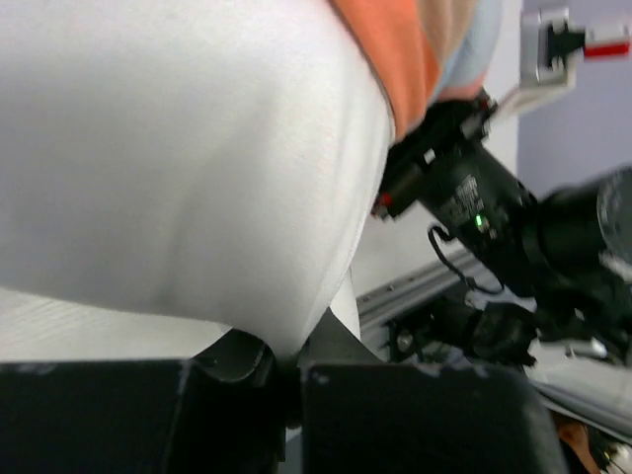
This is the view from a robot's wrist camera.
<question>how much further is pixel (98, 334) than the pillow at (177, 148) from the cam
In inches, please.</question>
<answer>7.8 inches</answer>
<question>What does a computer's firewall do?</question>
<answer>Blocks unwanted network traffic</answer>
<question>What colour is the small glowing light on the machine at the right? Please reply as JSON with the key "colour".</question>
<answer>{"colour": "green"}</answer>
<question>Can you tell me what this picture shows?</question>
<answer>A dark gripper is pinching a big, soft piece of white fabric, with a black robot arm and some orange, tan and pale blue cloth beside it.</answer>
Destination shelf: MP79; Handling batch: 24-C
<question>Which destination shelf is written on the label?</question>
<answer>The destination shelf is MP79.</answer>
